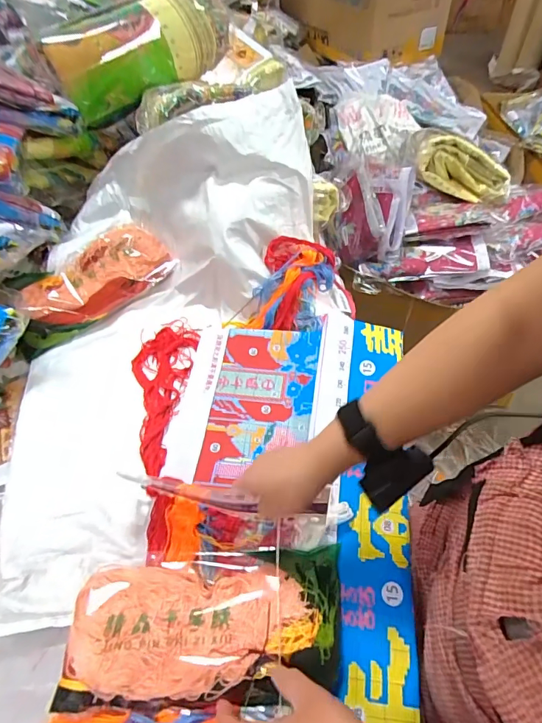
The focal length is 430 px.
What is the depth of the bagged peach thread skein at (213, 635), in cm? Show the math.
Endpoints: (68, 637), (340, 623)
True size ≈ 27.5 cm
Size in pixels = √((340 − 68)² + (637 − 623)²) = 272 px
Distance from the camera = focal length × true size ÷ size in pixels = 430 × 27.5 ÷ 272 = 43.5 cm
